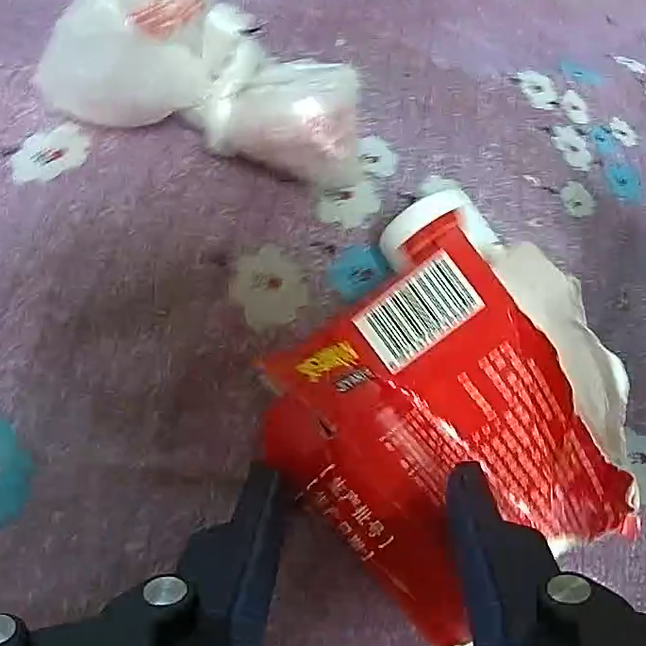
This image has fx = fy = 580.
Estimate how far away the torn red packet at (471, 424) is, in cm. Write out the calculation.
Actual size ≈ 6.3 cm
Opposite edges: (334, 529), (558, 358)
Size in the image = √((558 − 334)² + (529 − 358)²) = 282 px
Depth = focal length × actual size / size in the image = 580 × 6.3 / 282 = 13.0 cm
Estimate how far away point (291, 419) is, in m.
0.121
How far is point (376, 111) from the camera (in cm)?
20.6
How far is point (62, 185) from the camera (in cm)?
14.5
